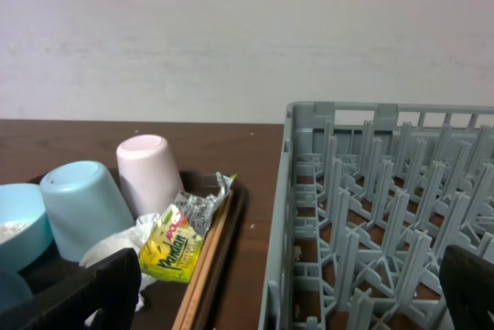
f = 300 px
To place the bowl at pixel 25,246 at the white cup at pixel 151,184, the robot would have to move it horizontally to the right in the image.
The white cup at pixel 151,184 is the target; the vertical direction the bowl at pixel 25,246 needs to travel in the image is up.
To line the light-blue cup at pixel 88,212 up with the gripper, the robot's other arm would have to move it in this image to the right.
